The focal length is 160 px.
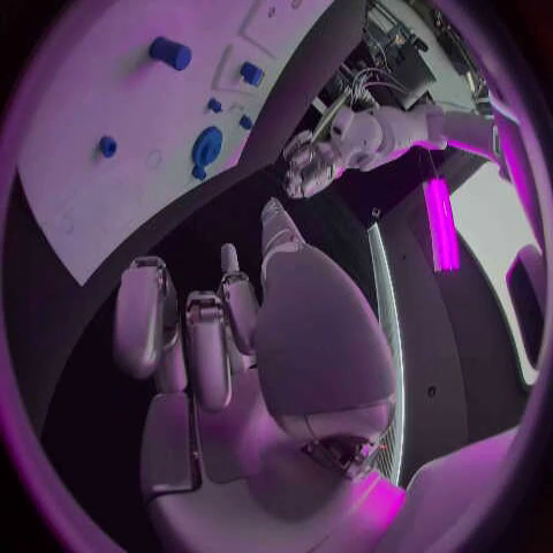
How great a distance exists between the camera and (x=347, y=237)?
158.9 cm

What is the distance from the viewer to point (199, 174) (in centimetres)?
23.9

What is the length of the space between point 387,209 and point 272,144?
7.865ft

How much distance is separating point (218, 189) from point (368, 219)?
258.7 centimetres

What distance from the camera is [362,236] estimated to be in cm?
197.0

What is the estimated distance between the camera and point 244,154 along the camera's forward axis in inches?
15.41

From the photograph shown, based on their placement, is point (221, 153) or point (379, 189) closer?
point (221, 153)

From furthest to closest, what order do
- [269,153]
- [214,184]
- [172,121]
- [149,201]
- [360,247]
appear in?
[360,247]
[269,153]
[214,184]
[149,201]
[172,121]

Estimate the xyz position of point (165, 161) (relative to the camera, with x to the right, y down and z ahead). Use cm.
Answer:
(-14.8, -12.8, 16.3)

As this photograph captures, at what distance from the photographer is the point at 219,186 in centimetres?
40.1

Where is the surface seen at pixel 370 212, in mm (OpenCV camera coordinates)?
(1601, -829, 2141)

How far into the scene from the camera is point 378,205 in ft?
6.635

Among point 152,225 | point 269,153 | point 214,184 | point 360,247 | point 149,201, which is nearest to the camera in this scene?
point 149,201

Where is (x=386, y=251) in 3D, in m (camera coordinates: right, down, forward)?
(1.530, -0.262, 1.728)

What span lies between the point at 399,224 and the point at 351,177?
0.880 meters

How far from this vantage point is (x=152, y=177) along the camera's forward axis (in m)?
0.160

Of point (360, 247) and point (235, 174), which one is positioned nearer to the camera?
point (235, 174)

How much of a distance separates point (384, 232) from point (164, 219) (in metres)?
2.564

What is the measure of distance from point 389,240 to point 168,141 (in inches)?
94.81

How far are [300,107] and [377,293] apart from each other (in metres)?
1.745

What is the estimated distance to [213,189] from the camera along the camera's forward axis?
38.5cm

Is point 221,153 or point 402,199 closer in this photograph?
point 221,153

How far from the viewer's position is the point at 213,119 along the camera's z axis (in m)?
0.186
